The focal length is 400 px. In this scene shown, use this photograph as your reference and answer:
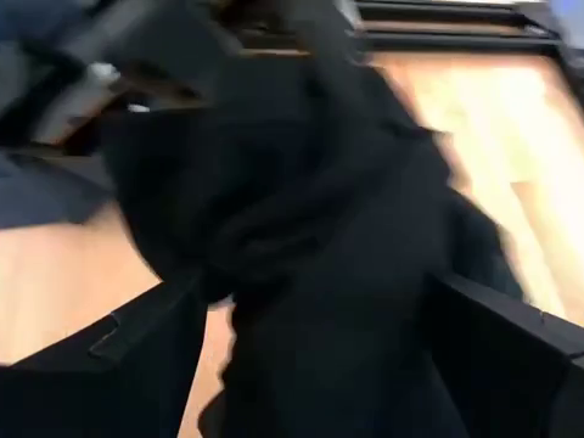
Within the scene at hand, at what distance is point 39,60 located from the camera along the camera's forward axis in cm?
11.8

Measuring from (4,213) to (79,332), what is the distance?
30.5 cm

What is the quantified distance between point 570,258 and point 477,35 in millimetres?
297

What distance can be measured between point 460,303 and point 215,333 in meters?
0.254

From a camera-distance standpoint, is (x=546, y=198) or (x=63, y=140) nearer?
(x=63, y=140)

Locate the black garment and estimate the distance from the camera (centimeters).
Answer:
(301,231), 9.6 centimeters

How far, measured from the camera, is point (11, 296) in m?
0.286

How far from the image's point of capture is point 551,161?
0.454 metres

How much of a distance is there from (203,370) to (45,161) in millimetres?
200

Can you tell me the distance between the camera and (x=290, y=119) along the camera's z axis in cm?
9.4

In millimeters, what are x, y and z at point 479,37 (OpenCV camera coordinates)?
(238, -231, 511)

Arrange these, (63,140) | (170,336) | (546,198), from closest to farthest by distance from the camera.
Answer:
(170,336) → (63,140) → (546,198)

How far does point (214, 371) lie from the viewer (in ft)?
0.978

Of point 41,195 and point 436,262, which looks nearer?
point 436,262

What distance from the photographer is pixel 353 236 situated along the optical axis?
95mm

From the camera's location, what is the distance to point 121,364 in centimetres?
6.0

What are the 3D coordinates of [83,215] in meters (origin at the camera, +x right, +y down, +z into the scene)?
(-0.172, -0.002, 0.317)

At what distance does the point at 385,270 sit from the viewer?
0.095 m
